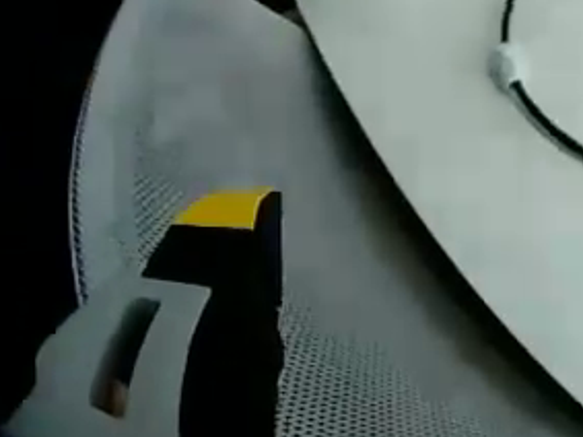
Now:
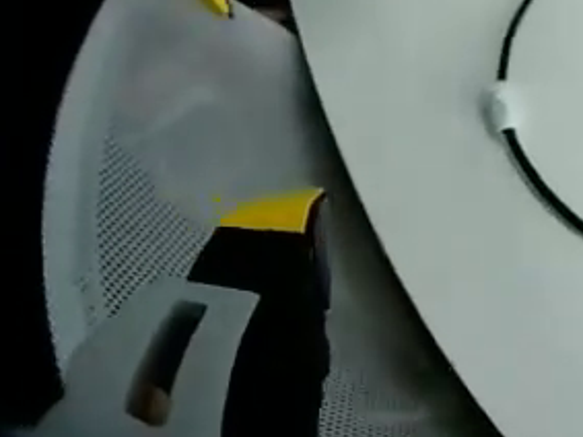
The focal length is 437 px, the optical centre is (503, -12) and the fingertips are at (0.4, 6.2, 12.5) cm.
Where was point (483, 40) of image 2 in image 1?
[483, 11]
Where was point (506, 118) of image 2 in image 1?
[513, 72]
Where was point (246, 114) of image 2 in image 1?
[265, 96]
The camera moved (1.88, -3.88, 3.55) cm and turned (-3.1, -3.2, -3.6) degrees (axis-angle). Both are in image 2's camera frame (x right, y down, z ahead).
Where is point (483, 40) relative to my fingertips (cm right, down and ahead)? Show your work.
Match in image 1: (483, 11)
Lens distortion: small
With the camera's turn undone = (483, 11) rotated by (3.1, 3.2, 3.6) degrees = (507, -13)
Shift in y = -13 − 40 = -53 px
Pixels from centre = -13 − (-12) = -1 px
Depth = (focal length × move down − pixels from centre × move ahead) ÷ shift = (437 × (-3.88) − (-1) × 3.55) ÷ (-53) = (-1695.56 − (-3.55)) ÷ (-53) = -1692.01 ÷ (-53) = 31.9 cm
Right of the camera = (x − centre x) × depth ÷ focal length = (483 − 503) × 31.9 ÷ 437 = -1.5 cm
Down from the camera = (y − centre y) × depth ÷ focal length = (40 − (-12)) × 31.9 ÷ 437 = 3.8 cm
Offset = (right, down, depth) − fingertips = (-1.5, 3.8, 31.9) − (0.4, 6.2, 12.5) = (-1.9, -2.4, 19.4) cm
Between the fingers? no
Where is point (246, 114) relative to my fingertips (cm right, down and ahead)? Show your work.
Match in image 1: (265, 96)
Lens distortion: too large to triangulate
Estimated depth ≈ 26.9 cm
Right of the camera ≈ -18.8 cm
Down from the camera ≈ 9.2 cm
Offset = (right, down, depth) − fingertips = (-18.8, 9.2, 26.9) − (0.4, 6.2, 12.5) = (-19.2, 3.0, 14.4) cm
Between the fingers? no
